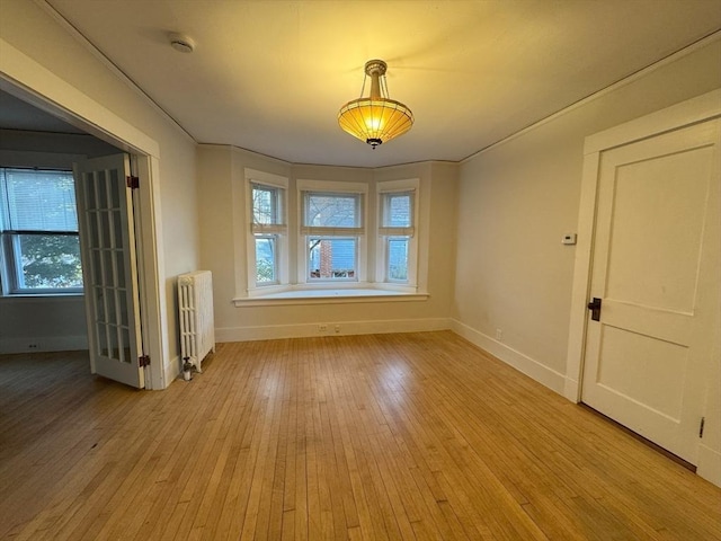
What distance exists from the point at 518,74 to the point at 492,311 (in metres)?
2.44

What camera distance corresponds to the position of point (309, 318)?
13.5 ft

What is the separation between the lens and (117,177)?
96.7 inches

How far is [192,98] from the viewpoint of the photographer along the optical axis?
7.88 ft

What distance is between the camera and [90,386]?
2.68 metres

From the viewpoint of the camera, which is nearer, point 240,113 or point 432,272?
point 240,113

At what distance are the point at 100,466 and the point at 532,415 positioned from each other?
9.69 ft

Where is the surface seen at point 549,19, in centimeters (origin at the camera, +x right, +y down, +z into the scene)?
(98, -131, 153)

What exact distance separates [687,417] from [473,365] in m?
1.63

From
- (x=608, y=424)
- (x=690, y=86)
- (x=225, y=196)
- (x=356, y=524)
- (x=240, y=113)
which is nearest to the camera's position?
(x=356, y=524)

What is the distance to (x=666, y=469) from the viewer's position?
5.80 ft

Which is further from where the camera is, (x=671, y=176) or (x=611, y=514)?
(x=671, y=176)

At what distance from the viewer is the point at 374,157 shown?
159 inches

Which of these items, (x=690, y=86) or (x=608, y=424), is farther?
(x=608, y=424)

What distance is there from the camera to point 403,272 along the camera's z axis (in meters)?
4.66

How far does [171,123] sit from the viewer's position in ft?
9.33

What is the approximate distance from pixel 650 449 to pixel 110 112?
167 inches

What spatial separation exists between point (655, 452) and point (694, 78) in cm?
232

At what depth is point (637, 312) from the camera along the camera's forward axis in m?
2.05

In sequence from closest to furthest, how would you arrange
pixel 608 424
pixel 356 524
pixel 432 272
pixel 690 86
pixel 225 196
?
pixel 356 524, pixel 690 86, pixel 608 424, pixel 225 196, pixel 432 272

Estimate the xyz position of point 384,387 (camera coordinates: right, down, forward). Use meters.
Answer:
(0.23, 1.09, 2.74)

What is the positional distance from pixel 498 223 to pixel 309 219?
269cm

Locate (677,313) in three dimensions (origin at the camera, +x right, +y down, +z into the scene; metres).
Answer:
(1.98, 0.27, 1.84)
